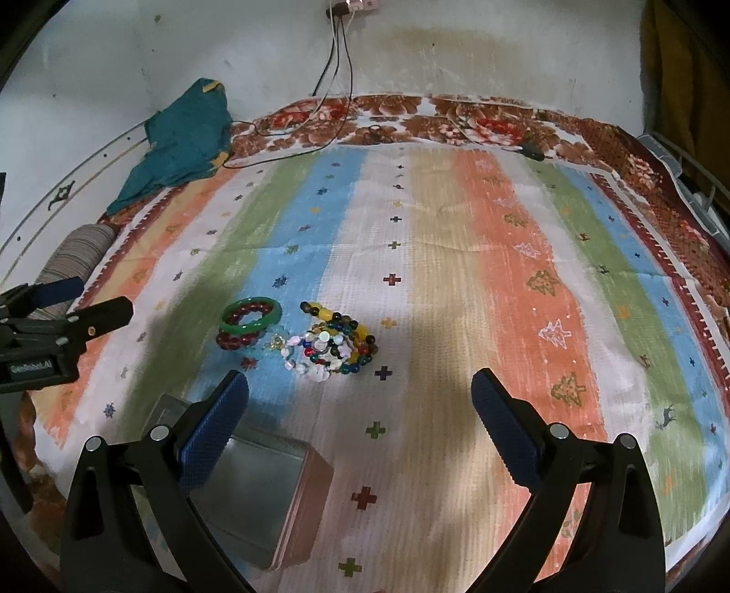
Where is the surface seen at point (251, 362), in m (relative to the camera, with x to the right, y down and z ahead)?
(-0.119, 0.068, 0.273)

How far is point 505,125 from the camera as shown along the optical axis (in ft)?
2.09

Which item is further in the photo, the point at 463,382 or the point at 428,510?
the point at 463,382

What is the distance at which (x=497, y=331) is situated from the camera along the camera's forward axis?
0.873ft

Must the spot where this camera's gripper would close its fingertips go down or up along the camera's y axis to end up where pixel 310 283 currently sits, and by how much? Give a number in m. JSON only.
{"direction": "up", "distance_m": 0.055}

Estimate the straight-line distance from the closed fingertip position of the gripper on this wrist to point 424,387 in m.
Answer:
0.13

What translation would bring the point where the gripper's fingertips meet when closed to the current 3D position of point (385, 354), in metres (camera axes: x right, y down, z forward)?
(0.019, 0.017, 0.136)

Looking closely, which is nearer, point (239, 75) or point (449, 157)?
point (449, 157)

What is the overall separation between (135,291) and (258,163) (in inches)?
18.27

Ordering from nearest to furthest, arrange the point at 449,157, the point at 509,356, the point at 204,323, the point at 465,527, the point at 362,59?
the point at 465,527, the point at 509,356, the point at 204,323, the point at 449,157, the point at 362,59

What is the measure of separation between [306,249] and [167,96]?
120.6 centimetres

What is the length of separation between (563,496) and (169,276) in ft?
1.66

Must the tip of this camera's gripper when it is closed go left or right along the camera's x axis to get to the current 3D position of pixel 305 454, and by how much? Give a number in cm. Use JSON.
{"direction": "left", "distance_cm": 3.8}

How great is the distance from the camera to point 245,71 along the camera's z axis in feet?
2.39

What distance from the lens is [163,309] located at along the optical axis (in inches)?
13.03

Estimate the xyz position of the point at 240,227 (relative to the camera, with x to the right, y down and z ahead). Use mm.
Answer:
(-218, -125, 449)

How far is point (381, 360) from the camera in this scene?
26.2 centimetres

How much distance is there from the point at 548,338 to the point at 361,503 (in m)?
0.24

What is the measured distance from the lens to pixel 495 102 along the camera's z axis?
70.4 centimetres

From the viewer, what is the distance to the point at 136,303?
1.144ft

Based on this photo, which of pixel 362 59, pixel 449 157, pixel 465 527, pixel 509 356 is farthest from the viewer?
pixel 362 59

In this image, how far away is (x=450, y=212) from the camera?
40.8 cm

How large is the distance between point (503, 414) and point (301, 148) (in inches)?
31.05

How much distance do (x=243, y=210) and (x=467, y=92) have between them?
820 millimetres

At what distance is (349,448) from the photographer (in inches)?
8.10

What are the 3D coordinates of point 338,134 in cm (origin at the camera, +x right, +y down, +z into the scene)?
(-7.5, -47.4, 71.1)

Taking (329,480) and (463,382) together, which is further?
(463,382)
